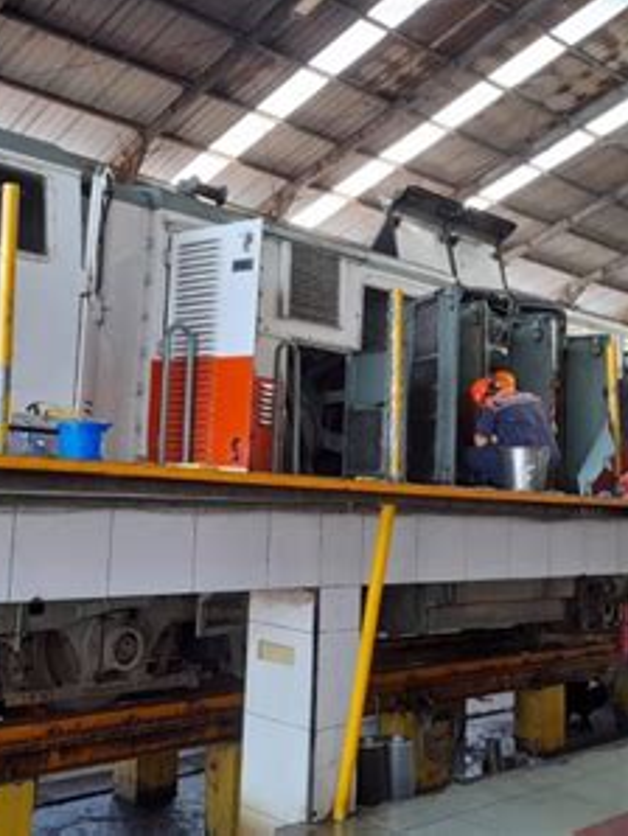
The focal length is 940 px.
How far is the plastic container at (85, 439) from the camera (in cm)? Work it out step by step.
Edge pixels: (54, 437), (106, 437)
Actual size ≈ 18.3 cm
Apparent size = 106 - 54 = 52 px
Depth = focal length · actual size / apparent size = 940 · 18.3 / 52 = 330.8 cm
